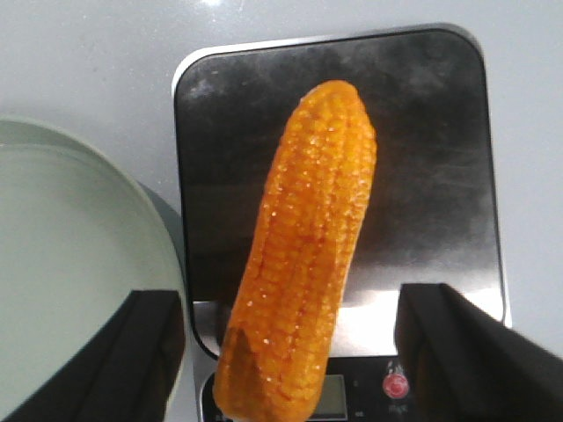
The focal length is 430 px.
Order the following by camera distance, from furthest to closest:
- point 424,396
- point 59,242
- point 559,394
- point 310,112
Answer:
point 59,242, point 310,112, point 424,396, point 559,394

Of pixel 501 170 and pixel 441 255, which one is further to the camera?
pixel 501 170

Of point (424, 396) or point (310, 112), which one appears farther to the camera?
point (310, 112)

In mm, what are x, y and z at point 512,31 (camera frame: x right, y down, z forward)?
(117, -85, 218)

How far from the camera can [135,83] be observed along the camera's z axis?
0.237 metres

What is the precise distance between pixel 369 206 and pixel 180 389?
139 millimetres

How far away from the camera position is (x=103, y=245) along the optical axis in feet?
0.765

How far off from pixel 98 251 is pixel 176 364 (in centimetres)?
14.9

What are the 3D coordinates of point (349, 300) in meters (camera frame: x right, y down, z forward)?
(0.031, 0.043, 0.188)

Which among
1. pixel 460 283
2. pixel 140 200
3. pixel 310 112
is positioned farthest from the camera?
pixel 140 200

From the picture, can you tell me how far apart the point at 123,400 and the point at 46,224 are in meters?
0.193

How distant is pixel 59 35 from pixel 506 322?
26.7 cm

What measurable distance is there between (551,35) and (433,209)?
4.54 inches

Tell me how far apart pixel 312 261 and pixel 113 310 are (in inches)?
5.26

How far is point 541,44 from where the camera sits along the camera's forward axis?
217 mm

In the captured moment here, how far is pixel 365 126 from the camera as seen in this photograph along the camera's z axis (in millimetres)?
159

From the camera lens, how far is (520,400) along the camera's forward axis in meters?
0.072

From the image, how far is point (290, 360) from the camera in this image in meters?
0.152

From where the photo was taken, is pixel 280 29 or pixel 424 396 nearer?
pixel 424 396

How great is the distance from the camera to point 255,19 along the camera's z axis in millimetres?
230

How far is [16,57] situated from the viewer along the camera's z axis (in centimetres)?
24.6

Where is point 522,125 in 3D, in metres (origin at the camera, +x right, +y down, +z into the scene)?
(0.121, -0.037, 0.217)

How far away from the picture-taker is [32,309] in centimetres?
23.8
